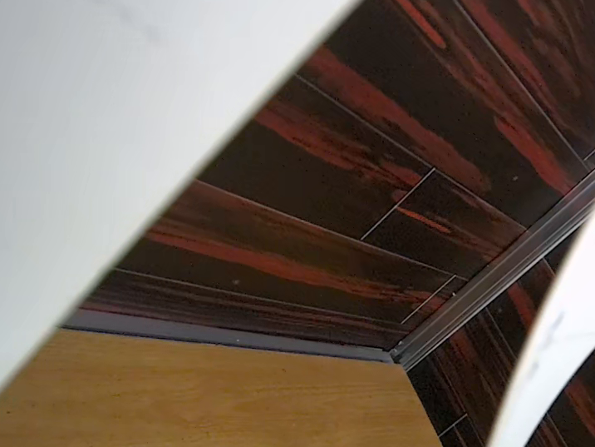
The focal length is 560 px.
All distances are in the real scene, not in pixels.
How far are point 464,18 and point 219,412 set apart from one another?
0.38 m

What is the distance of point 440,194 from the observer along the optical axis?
0.59 m

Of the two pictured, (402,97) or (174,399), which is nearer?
(402,97)

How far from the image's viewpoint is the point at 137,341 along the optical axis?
528mm

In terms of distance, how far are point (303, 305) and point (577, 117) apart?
361 mm

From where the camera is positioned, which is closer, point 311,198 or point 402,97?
point 402,97

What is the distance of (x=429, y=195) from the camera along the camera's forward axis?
0.59 m

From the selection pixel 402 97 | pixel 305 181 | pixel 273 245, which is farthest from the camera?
pixel 273 245

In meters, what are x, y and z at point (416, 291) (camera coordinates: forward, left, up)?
(0.741, -0.163, -0.086)

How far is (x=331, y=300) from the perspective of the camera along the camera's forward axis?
0.67 meters

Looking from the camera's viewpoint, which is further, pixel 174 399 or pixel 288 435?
pixel 288 435

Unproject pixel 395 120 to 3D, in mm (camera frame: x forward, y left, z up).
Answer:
(487, -86, 80)

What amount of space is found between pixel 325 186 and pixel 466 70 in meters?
0.15

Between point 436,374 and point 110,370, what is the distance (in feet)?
1.60

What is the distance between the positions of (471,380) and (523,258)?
0.604ft

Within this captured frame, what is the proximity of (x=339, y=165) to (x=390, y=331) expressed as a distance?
1.195 ft

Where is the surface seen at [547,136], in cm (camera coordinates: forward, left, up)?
(58.2, -26.9, 9.0)

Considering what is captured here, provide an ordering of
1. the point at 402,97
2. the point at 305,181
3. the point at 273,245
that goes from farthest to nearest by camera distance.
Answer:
the point at 273,245, the point at 305,181, the point at 402,97

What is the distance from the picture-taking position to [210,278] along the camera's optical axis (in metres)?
0.56

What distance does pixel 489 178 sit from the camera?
0.60m

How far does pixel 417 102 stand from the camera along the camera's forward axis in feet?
1.57

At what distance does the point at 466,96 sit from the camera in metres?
0.50

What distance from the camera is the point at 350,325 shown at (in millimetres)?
741
